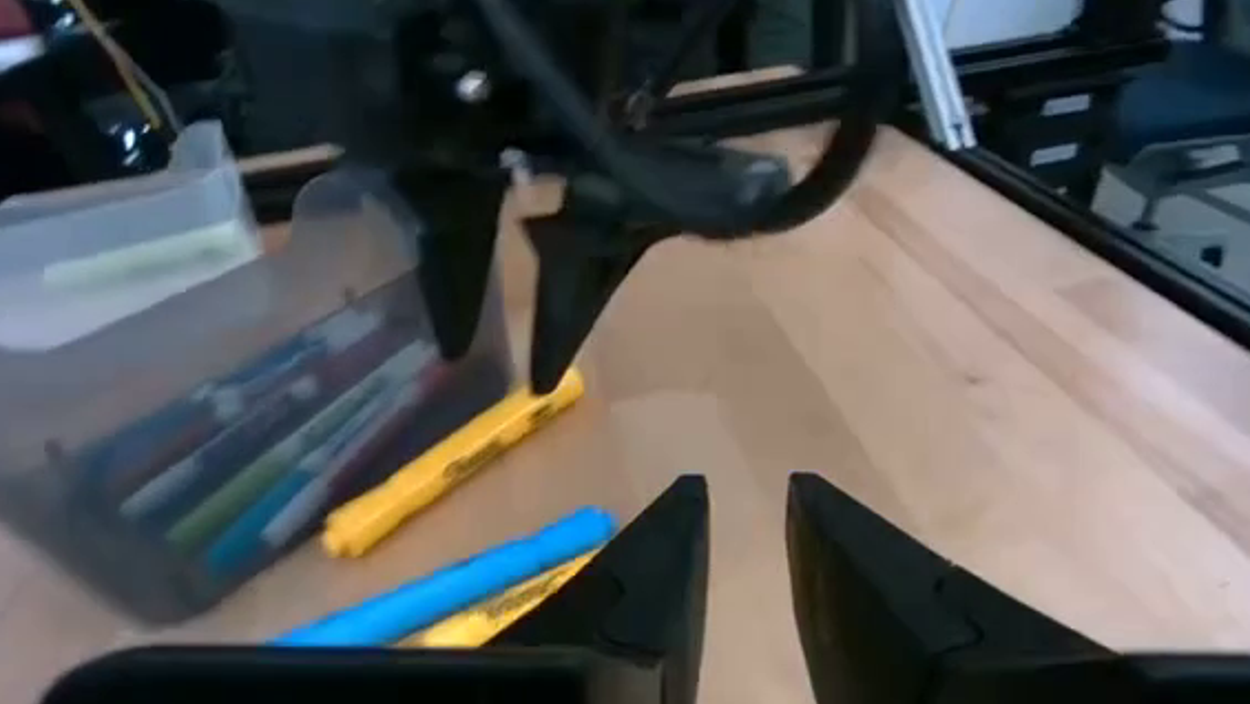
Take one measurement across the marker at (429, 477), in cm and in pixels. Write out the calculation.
Actual size ≈ 12.2 cm
Edges: (324, 548), (580, 377)
Apparent size = √((580 - 324)² + (548 - 377)²) = 308 px
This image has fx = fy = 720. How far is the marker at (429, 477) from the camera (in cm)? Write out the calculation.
Depth = focal length × actual size / apparent size = 720 × 12.2 / 308 = 28.5 cm
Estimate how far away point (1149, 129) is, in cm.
132.6
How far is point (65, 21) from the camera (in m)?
1.65
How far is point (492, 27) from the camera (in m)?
0.18
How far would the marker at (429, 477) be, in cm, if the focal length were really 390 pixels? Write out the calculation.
Depth = focal length × actual size / apparent size = 390 × 12.2 / 308 = 15.4 cm
